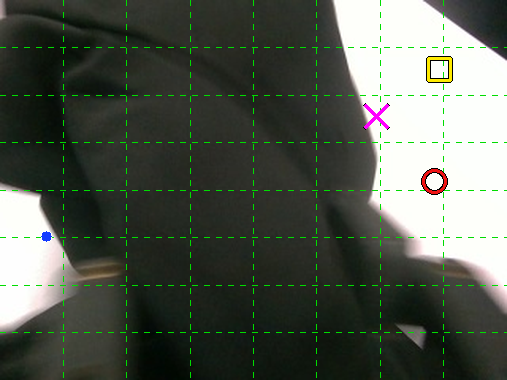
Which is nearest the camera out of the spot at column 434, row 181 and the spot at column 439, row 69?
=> the spot at column 434, row 181
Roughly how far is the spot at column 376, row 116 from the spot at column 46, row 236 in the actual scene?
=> 25.5 centimetres
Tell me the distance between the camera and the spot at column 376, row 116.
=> 29.2 centimetres
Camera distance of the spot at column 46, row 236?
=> 15.9 centimetres
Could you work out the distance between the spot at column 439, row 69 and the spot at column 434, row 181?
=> 15.7 centimetres
